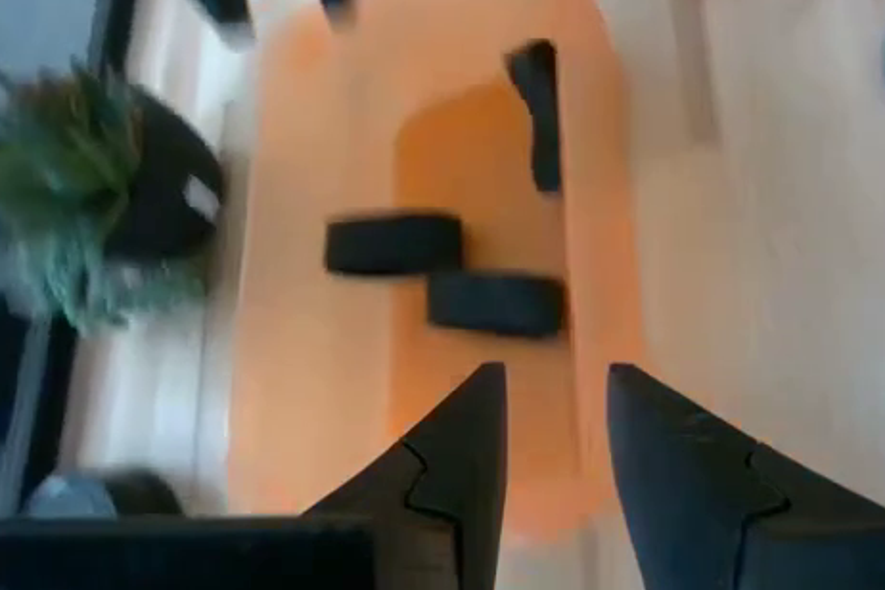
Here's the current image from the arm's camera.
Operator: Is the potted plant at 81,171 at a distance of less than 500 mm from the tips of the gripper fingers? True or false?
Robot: True.
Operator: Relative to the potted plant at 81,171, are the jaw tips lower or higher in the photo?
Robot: Lower.
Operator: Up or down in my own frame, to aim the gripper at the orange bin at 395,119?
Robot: Up.
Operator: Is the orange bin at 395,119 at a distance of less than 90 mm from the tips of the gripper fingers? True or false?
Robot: False.
